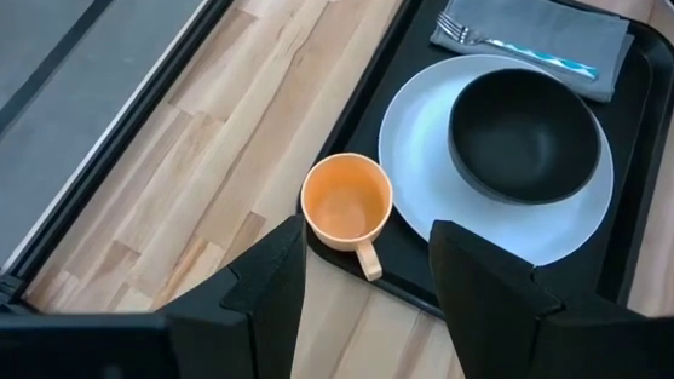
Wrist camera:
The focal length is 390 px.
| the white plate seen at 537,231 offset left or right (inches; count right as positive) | +9 |
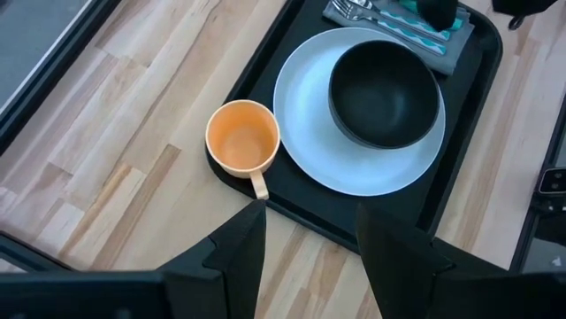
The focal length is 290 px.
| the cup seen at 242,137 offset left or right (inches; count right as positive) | -3 |
